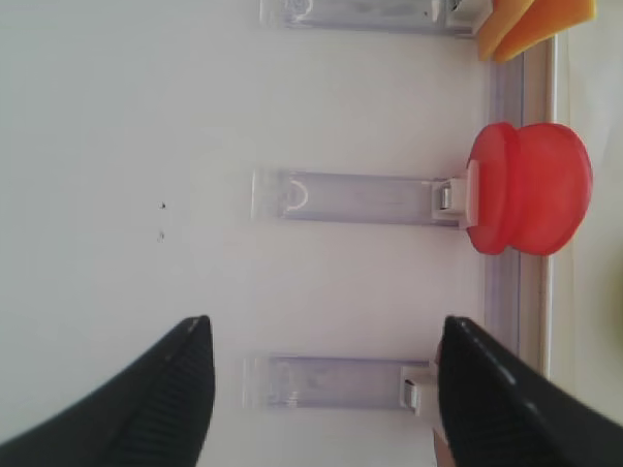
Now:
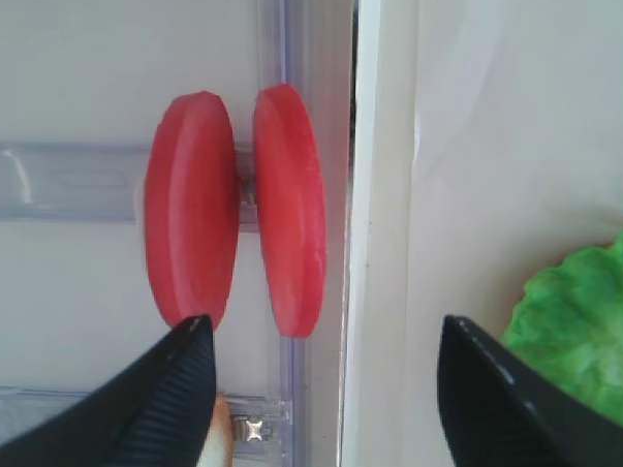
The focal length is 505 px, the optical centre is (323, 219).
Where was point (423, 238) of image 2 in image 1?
[579, 236]
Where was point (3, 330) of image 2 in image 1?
[298, 304]
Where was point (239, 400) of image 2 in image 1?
hidden
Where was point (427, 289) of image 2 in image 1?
[584, 272]
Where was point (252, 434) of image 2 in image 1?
hidden
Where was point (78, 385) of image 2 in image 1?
[342, 352]
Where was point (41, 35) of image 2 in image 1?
[367, 116]
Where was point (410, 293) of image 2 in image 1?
[574, 275]
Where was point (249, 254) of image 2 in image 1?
[471, 247]
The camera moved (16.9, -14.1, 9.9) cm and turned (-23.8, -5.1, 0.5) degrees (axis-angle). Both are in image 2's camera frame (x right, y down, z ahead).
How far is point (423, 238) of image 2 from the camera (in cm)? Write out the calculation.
Same point in image 1: (579, 236)
Lens distortion: small
Without the rotation = (579, 236) rotated by (23.8, 5.1, -0.5) degrees = (662, 8)
Shift in x = 662 - 423 = 239 px
Pixels from centre = 662 - 323 = 339 px
Depth = (focal length * move right - pixels from centre * move ahead) / shift = (505 * 16.9 - 339 * 9.9) / 239 = (8534.5 - 3356.1) / 239 = 5178.4 / 239 = 21.7 cm
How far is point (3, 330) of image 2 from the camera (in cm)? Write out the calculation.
Same point in image 1: (298, 304)
Lens distortion: small
Without the rotation = (298, 304) rotated by (23.8, 5.1, -0.5) degrees = (343, 91)
Shift in x = 343 - 3 = 340 px
Pixels from centre = 343 - 323 = 20 px
Depth = (focal length * move right - pixels from centre * move ahead) / shift = (505 * 16.9 - 20 * 9.9) / 340 = (8534.5 - 198) / 340 = 8336.5 / 340 = 24.5 cm
